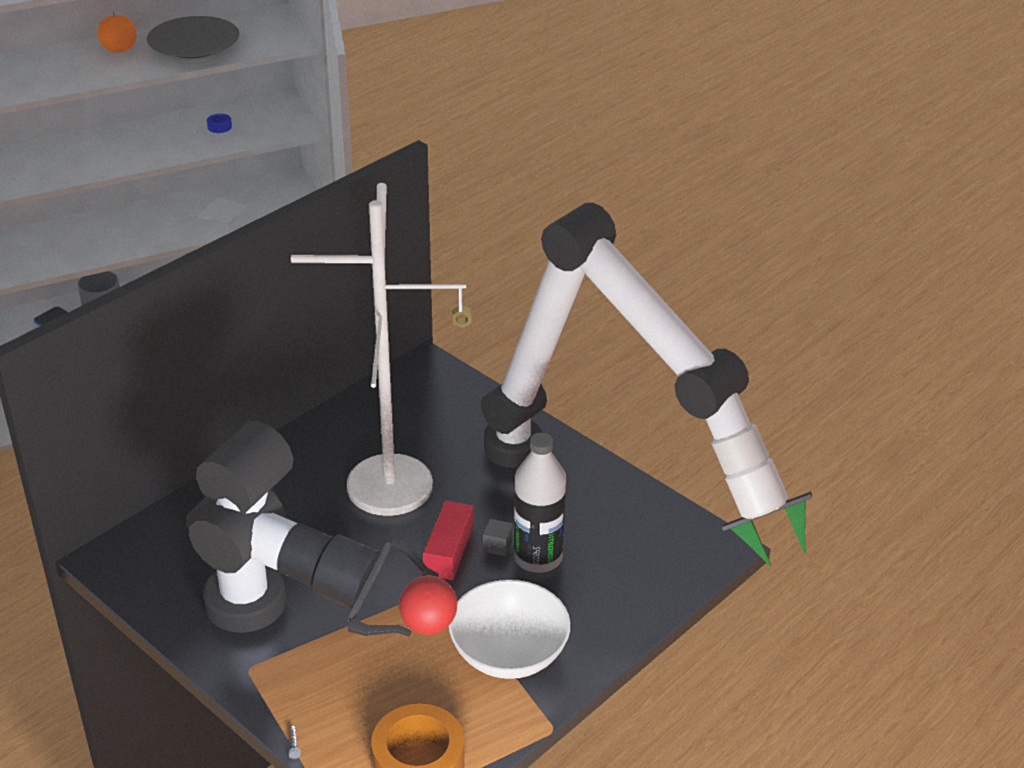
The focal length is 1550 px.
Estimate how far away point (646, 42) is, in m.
5.049
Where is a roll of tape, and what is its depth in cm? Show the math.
Location: (418, 728)
Endpoints: (372, 736), (463, 736)
Size in the image = 463 - 372 = 91 px
Physical size ≈ 10.9 cm
Distance from the camera = focal length × physical size / size in the image = 1550 × 10.9 / 91 = 185.7 cm
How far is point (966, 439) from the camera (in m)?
3.514
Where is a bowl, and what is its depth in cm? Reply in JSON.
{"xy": [510, 628], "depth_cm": 206.2}
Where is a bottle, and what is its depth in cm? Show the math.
Location: (539, 508)
Endpoints: (515, 502), (564, 503)
Size in the image = √((564 - 515)² + (503 - 502)²) = 49 px
Physical size ≈ 6.6 cm
Distance from the camera = focal length × physical size / size in the image = 1550 × 6.6 / 49 = 208.8 cm
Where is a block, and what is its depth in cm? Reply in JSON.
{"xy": [497, 537], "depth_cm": 215.8}
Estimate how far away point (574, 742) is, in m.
2.837
